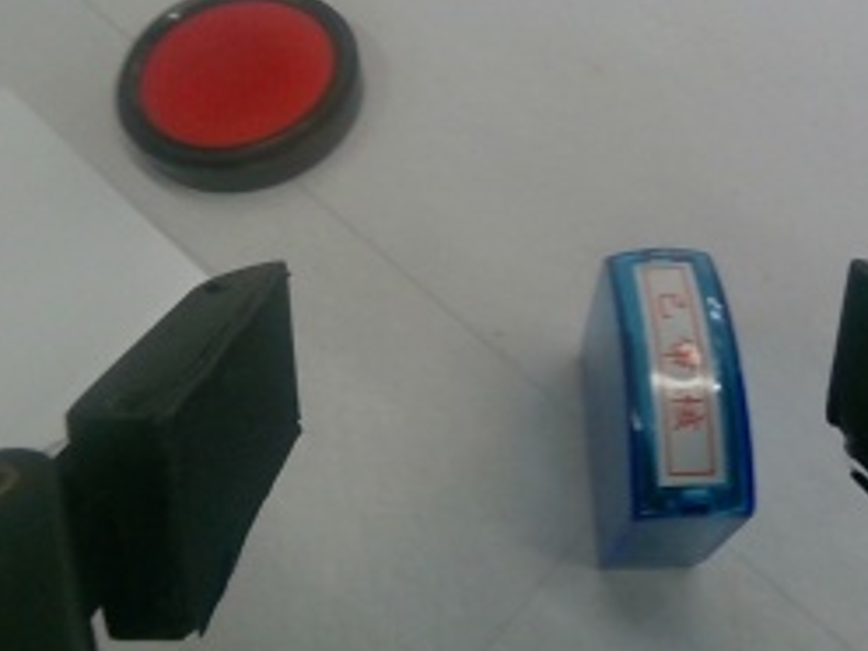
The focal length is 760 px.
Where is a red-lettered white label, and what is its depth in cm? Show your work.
Position in the image: (680, 351)
Edges: (671, 265), (694, 484)
Size in pixels = √((694 − 671)² + (484 − 265)²) = 220 px
Real size ≈ 3.6 cm
Depth = focal length × real size / size in pixels = 760 × 3.6 / 220 = 12.4 cm
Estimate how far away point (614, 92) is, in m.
0.224
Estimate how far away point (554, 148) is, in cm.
21.5
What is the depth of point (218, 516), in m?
0.074
